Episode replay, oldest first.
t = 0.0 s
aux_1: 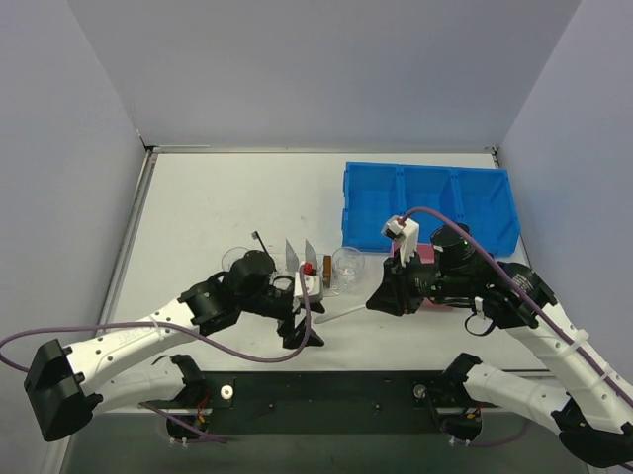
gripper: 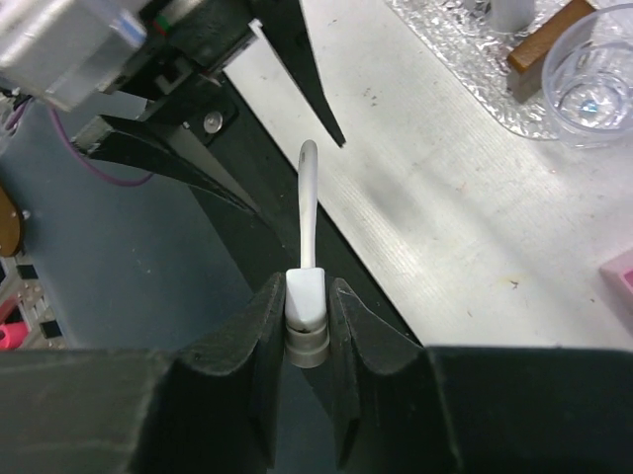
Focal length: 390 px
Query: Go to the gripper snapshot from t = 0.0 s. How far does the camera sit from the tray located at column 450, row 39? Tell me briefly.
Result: About 0.383 m from the camera.
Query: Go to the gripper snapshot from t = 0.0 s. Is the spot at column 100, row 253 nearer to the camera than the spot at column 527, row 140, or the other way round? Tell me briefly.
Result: The spot at column 527, row 140, I think.
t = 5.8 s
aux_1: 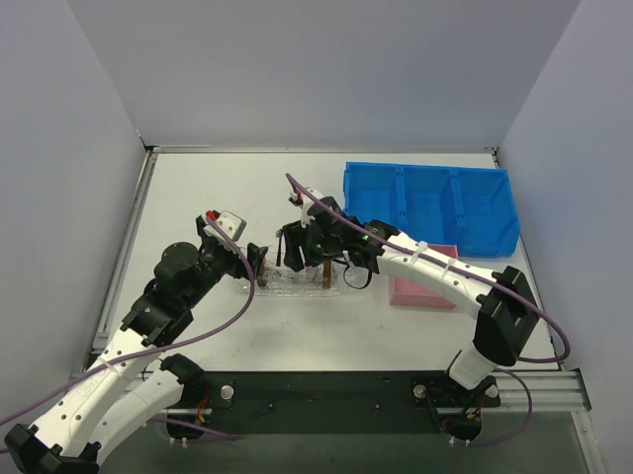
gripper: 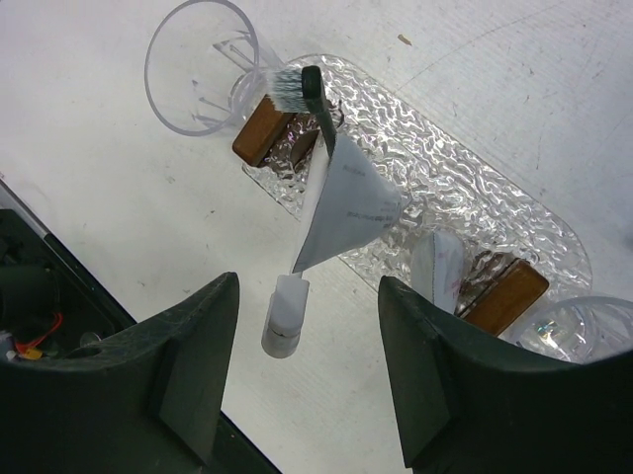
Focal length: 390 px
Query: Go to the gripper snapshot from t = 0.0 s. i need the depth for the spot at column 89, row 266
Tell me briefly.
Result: 0.635 m from the camera.
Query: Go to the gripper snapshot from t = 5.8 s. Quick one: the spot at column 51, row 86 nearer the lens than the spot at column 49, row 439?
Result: no
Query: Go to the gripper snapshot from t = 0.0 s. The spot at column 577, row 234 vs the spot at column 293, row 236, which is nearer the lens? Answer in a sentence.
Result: That's the spot at column 577, row 234.
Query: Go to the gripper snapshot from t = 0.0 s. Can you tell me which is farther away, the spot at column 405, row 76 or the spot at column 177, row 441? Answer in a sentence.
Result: It would be the spot at column 405, row 76.
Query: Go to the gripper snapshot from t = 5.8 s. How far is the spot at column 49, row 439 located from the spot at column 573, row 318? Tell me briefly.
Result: 0.300 m or so.
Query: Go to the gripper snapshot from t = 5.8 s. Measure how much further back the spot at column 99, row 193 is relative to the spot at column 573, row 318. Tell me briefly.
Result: 0.127 m behind.
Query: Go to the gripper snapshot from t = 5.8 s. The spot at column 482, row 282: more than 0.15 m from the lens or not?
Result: yes
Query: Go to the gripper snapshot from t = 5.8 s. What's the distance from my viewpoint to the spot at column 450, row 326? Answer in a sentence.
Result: The depth is 0.092 m.
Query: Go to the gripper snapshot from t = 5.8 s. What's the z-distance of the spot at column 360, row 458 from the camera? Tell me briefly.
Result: 0.319 m.
